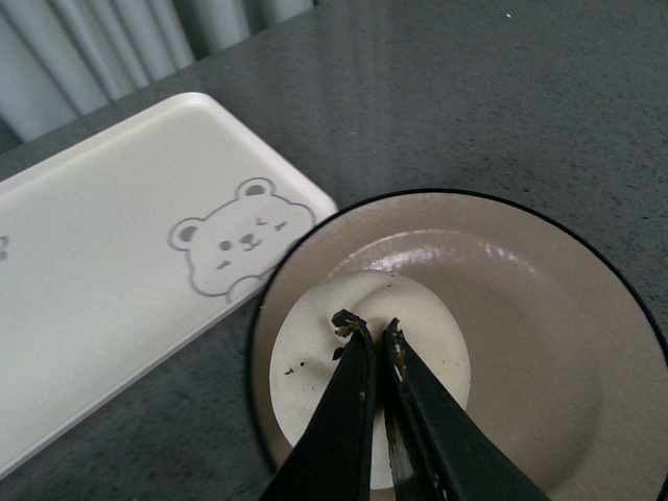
(1) Where in the image can you see the tray?
Solution: x=105, y=240
(2) Where along the depth axis is the spot at pixel x=565, y=194, counting from the camera? A rough figure will do.
Solution: 33 cm.
(3) Could you estimate how far the spot at pixel x=398, y=257 is from the camera? A rough figure will do.
Solution: 28 cm.
(4) What's the depth to the bun? A rough figure will do.
Solution: 11 cm.
